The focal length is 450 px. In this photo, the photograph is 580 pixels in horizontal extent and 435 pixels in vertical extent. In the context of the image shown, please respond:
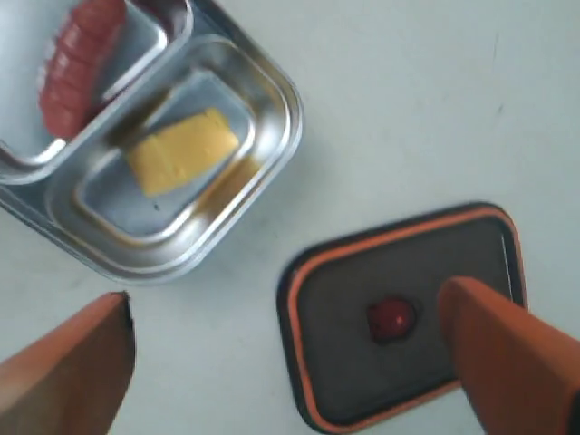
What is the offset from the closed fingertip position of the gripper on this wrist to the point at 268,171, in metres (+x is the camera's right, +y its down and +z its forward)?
(-0.014, -0.050, 0.148)

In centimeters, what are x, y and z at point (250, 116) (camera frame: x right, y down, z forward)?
(-2.6, -5.7, 30.7)

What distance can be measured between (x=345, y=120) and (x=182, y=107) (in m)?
0.12

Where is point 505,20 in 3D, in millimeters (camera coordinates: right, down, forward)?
(185, -152, 385)

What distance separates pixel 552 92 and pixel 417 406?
29.9 cm

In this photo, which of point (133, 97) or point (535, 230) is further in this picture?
point (535, 230)

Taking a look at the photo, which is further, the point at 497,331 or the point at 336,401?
the point at 336,401

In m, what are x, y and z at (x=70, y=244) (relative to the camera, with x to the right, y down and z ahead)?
(-0.114, 0.024, 0.235)

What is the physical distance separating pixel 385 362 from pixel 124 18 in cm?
31.1

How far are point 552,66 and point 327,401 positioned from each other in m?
0.35

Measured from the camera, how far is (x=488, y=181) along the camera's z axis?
1.267 feet

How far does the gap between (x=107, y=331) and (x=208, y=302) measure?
0.686ft

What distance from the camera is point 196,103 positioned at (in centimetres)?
29.7

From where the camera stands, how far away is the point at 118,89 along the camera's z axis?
28.0 cm

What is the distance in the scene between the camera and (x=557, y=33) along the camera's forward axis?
405 mm

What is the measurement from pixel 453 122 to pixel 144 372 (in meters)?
0.30

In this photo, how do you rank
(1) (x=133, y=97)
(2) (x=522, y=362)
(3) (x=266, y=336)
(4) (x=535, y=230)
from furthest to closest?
(4) (x=535, y=230)
(3) (x=266, y=336)
(1) (x=133, y=97)
(2) (x=522, y=362)

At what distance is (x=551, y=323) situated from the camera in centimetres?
41.8

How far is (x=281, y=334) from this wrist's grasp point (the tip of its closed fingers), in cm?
21.8

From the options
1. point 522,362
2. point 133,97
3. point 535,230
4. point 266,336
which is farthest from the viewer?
point 535,230

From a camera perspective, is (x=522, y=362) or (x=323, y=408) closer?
(x=522, y=362)

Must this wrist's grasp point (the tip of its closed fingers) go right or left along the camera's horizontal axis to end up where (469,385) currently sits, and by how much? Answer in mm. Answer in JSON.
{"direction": "right", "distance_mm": 43}

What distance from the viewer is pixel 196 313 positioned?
0.31 m

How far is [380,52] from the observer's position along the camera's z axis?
13.65 inches

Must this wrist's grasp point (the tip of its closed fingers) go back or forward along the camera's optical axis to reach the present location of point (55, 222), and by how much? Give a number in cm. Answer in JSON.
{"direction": "forward", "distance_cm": 12.3}

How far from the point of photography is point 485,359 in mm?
101

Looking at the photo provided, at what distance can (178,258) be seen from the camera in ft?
0.84
